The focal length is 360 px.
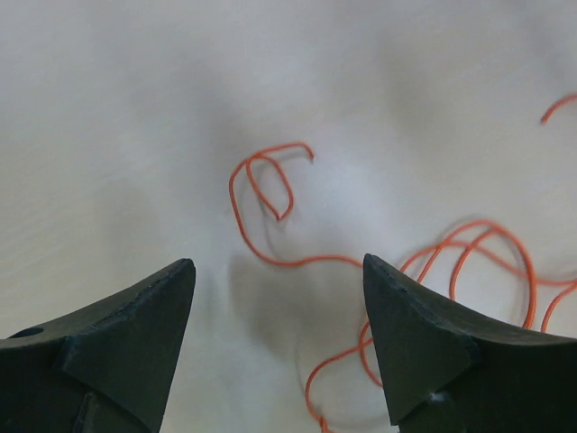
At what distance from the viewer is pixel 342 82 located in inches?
7.19

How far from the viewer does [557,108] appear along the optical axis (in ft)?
0.562

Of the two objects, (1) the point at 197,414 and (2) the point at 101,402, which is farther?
(1) the point at 197,414

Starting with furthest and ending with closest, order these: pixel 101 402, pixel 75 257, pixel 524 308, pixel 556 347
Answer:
pixel 75 257 → pixel 524 308 → pixel 101 402 → pixel 556 347

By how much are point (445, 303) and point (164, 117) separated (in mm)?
165

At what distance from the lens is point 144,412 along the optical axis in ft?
0.323

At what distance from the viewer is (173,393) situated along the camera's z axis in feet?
0.590

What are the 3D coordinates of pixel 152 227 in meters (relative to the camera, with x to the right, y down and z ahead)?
(-0.072, 0.005, 0.187)

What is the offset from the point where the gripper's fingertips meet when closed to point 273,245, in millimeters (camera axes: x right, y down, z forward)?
(-3, -6, 31)

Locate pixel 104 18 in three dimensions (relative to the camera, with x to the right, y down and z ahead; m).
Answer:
(-0.105, -0.113, 0.198)

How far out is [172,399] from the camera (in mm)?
180

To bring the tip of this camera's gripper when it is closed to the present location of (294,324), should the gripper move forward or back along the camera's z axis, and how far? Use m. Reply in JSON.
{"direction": "forward", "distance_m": 0.027}

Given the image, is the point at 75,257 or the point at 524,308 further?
the point at 75,257

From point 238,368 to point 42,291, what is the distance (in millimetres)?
114

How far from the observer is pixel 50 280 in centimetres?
19.1

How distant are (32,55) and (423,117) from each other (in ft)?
0.721

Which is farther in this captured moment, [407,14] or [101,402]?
[407,14]

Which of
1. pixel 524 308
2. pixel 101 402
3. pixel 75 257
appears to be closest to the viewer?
pixel 101 402

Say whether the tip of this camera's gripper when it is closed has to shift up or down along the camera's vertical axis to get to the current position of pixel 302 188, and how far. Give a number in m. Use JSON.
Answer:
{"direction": "up", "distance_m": 0.034}

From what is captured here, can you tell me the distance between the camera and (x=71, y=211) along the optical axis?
0.192 meters

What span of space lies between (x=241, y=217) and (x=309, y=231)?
0.117ft

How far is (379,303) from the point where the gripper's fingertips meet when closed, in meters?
0.045

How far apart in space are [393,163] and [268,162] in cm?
6.3

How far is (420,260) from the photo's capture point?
0.173 metres

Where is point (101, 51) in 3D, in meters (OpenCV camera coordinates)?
(-0.106, -0.093, 0.197)

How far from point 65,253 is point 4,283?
0.039 meters

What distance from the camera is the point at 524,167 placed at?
17.1 centimetres
